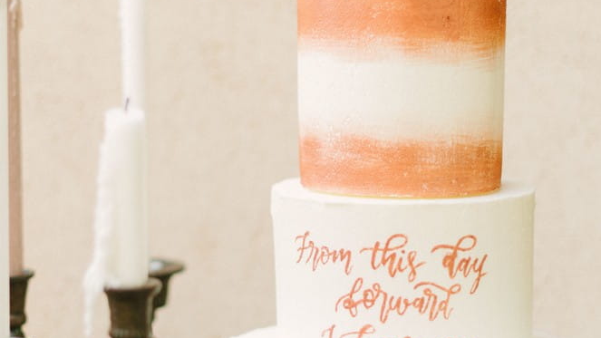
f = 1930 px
Range to the three-tier wedding cake @ column 394, row 294 in mm? Digits only.
1183
